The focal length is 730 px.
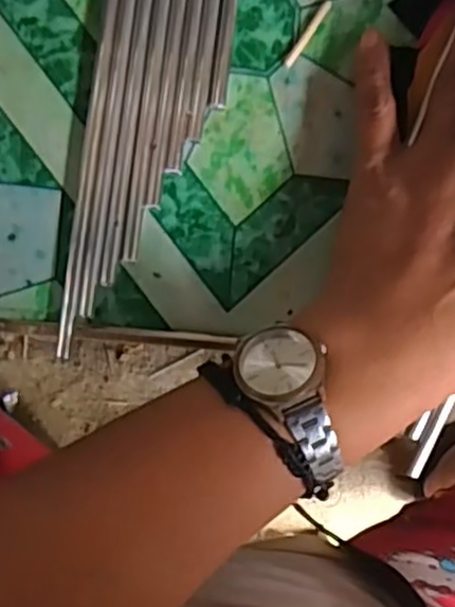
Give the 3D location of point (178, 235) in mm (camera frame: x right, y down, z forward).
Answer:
(-20, -27, 303)

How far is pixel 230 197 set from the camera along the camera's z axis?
307 millimetres

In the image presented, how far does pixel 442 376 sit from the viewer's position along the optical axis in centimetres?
26.1

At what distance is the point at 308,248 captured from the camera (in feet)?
1.006

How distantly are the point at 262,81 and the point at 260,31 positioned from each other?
0.066 feet

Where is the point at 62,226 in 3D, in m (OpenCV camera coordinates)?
(-0.065, -0.030, 0.299)

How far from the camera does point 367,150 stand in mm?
293

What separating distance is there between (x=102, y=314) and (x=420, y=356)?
4.97 inches

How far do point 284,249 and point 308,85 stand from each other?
6.8cm

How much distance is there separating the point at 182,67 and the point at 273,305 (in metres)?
0.102

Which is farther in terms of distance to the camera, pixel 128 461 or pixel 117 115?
pixel 117 115

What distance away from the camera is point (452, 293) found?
263 millimetres

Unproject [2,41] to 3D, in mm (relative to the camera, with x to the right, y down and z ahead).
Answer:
(-88, -102, 303)

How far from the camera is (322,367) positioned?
0.823 ft

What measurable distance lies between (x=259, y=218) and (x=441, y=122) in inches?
3.13

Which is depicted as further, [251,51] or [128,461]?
[251,51]

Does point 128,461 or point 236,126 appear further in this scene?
point 236,126

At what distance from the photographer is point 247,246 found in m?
0.306

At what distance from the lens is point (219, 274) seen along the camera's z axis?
0.304m

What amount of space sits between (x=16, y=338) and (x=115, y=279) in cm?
60.3

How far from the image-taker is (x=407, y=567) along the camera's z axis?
0.448 metres
